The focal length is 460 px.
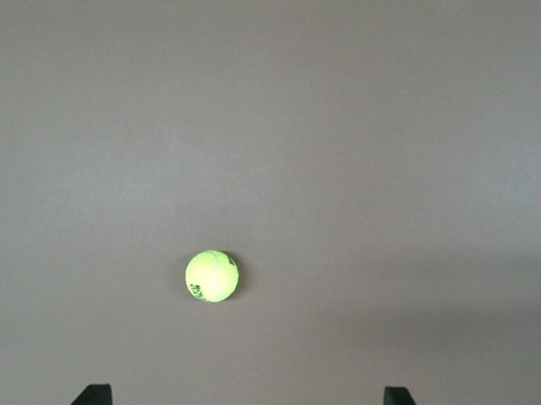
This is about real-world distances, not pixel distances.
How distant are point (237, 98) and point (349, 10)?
0.622 ft

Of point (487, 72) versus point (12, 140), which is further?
point (12, 140)

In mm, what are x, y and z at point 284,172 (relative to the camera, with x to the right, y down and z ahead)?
(19, -40, 633)

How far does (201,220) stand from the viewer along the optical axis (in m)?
0.64

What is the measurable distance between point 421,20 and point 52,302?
642mm

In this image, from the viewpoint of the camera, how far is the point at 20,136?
2.158 feet

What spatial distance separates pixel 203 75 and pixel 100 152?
179 mm

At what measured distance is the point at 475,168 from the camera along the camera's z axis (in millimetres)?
617

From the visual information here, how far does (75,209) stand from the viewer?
65.1cm

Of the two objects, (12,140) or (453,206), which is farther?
(12,140)

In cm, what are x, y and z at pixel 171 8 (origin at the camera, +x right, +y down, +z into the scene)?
(-13.4, -26.3, 64.7)

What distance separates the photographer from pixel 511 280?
0.61m

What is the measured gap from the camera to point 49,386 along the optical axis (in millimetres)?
649

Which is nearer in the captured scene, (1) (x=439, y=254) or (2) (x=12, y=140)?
(1) (x=439, y=254)

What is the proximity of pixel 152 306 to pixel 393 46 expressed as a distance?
48.5 cm

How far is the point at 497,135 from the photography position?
0.62 m

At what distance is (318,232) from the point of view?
62.8 cm

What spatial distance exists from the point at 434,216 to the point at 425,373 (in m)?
0.22

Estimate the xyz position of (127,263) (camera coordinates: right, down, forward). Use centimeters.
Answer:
(-20.1, 8.7, 64.5)

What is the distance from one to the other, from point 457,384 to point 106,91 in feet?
2.08

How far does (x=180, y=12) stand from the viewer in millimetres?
646
